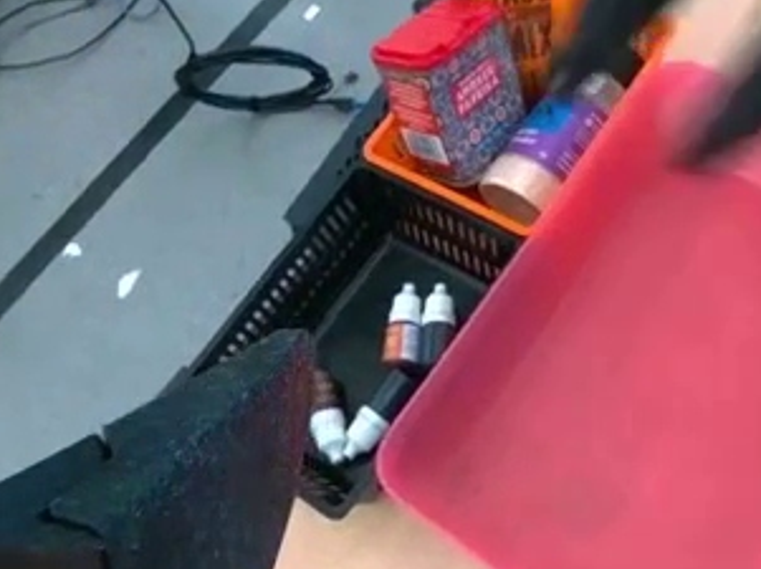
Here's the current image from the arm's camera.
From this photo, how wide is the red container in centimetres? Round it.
7
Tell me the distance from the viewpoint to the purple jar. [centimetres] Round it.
42
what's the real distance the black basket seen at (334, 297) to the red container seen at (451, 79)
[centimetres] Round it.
14
